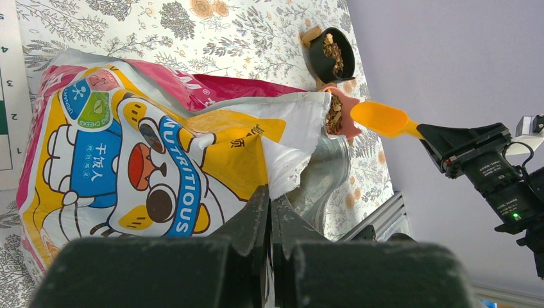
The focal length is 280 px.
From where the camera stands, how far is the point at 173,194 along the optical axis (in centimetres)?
16.3

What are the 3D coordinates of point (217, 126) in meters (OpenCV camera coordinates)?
(-0.036, -0.020, 0.179)

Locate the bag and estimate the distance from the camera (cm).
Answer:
[128, 154], 17.6 cm

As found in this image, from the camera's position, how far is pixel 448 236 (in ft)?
2.66

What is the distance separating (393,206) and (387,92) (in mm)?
342

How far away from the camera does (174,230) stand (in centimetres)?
16.1

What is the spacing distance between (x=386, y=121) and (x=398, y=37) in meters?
0.36

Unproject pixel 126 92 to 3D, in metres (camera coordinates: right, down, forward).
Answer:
(-0.101, -0.044, 0.188)

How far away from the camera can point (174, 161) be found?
0.17m

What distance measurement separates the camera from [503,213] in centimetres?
40.7

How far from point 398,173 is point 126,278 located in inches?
36.61

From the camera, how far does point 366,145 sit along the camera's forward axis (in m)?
0.77

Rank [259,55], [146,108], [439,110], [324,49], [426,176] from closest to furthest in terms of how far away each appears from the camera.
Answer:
[146,108], [259,55], [324,49], [439,110], [426,176]

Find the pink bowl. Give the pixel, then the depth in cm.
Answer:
(343, 112), 64.8 cm

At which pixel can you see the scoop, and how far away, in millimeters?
[378, 119], 555 millimeters

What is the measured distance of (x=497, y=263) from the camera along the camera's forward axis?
0.74 metres

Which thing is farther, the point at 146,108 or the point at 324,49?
the point at 324,49

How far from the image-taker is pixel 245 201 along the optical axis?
0.501 ft

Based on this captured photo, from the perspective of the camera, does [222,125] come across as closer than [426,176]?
Yes

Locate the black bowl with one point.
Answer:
[330, 54]

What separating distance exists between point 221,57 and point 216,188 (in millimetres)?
387
